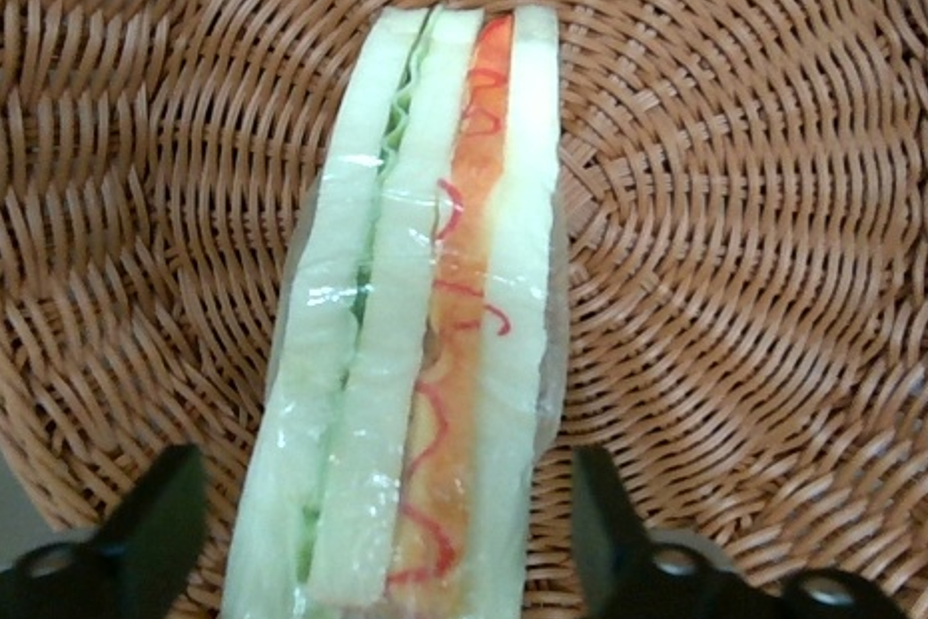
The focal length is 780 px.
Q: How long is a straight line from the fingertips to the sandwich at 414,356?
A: 37 millimetres.
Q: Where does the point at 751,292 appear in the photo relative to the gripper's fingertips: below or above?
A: Above.
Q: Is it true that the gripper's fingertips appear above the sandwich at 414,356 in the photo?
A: No.
